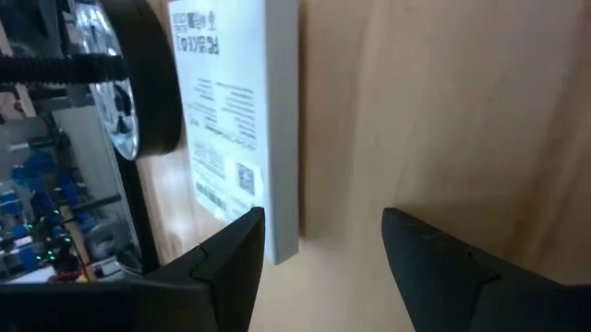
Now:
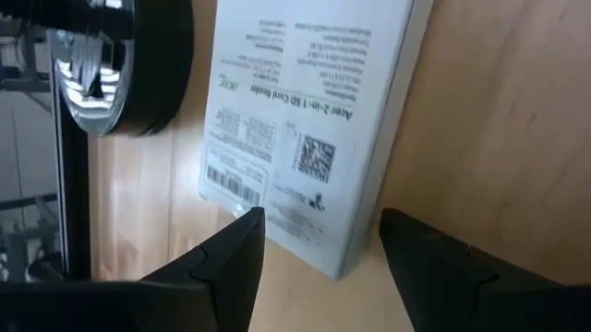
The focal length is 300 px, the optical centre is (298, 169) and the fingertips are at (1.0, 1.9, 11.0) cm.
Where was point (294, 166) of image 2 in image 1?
[236, 183]
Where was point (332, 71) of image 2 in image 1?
[240, 117]
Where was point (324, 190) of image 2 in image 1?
[254, 201]
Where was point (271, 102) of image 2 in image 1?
[217, 137]
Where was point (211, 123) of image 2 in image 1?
[192, 150]
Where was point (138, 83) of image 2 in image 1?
[144, 121]
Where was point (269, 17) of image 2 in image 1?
[202, 76]
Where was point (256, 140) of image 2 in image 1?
[215, 164]
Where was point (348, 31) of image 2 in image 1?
[241, 90]
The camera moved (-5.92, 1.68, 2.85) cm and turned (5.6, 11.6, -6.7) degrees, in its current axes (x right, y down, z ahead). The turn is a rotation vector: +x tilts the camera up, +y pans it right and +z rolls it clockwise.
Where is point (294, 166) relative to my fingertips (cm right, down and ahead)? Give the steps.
Match in image 1: (236, 183)
Lens distortion: small
Corrected for the turn = (236, 183) rotated by (-5.6, -11.6, 6.7) degrees = (165, 203)
Disparity in x = 165 - 294 = -129 px
Pixels from centre = 165 - 298 = -133 px
Depth = (focal length * move right - pixels from centre * move ahead) / disparity = (300 * (-5.92) - (-133) * 2.85) / (-129) = (-1776 - (-379.05)) / (-129) = -1396.95 / (-129) = 10.8 cm
Right of the camera = (x - centre x) * depth / focal length = (294 - 298) * 10.8 / 300 = -0.1 cm
Down from the camera = (y - centre y) * depth / focal length = (166 - 169) * 10.8 / 300 = -0.1 cm
From the fingertips = (right, down, depth) - fingertips = (-0.1, -0.1, 10.8) - (1.0, 1.9, 11.0) = (-1.1, -2.0, -0.2) cm
Between the fingers? no
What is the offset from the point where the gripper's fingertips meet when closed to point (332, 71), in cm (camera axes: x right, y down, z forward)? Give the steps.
Match in image 1: (240, 117)
Lens distortion: small
Corrected for the turn = (240, 117) rotated by (-5.6, -11.6, 6.7) degrees = (180, 134)
Disparity in x = 180 - 332 = -152 px
Pixels from centre = 180 - 298 = -118 px
Depth = (focal length * move right - pixels from centre * move ahead) / disparity = (300 * (-5.92) - (-118) * 2.85) / (-152) = (-1776 - (-336.3)) / (-152) = -1439.7 / (-152) = 9.5 cm
Right of the camera = (x - centre x) * depth / focal length = (332 - 298) * 9.5 / 300 = 1.1 cm
Down from the camera = (y - centre y) * depth / focal length = (71 - 169) * 9.5 / 300 = -3.1 cm
From the fingertips = (right, down, depth) - fingertips = (1.1, -3.1, 9.5) - (1.0, 1.9, 11.0) = (0.1, -5.0, -1.5) cm
Between the fingers? no
